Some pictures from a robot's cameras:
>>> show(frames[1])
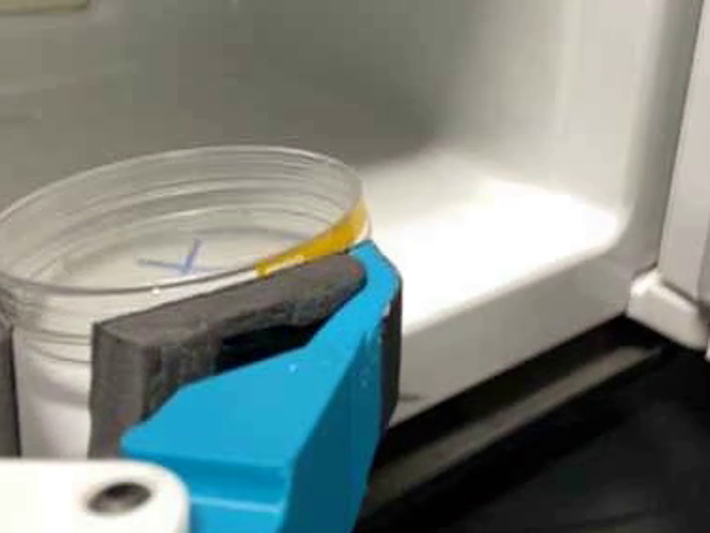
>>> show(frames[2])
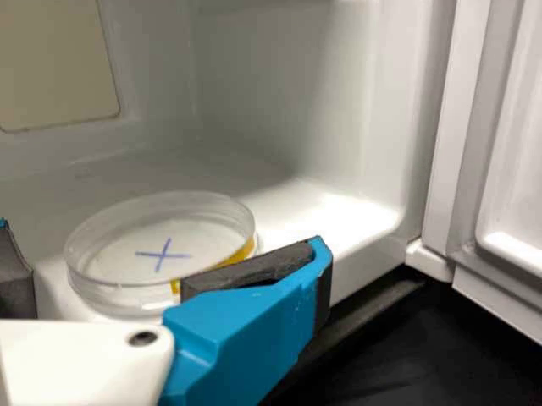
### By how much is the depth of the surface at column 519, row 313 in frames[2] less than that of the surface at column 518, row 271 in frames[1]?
7.1 cm

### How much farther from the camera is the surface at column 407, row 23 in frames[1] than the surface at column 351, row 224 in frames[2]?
11.0 cm

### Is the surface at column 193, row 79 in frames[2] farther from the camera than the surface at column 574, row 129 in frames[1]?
yes

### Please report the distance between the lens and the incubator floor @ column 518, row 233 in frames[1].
28.3 cm

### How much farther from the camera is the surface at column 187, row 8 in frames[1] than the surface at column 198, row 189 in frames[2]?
13.7 cm

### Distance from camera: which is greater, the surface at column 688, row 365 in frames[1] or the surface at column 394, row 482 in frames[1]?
the surface at column 688, row 365 in frames[1]

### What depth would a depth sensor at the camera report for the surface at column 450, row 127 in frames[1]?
33.9 cm

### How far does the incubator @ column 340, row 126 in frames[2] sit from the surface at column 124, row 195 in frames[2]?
17.1 cm

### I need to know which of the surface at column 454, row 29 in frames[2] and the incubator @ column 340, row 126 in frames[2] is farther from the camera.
the incubator @ column 340, row 126 in frames[2]

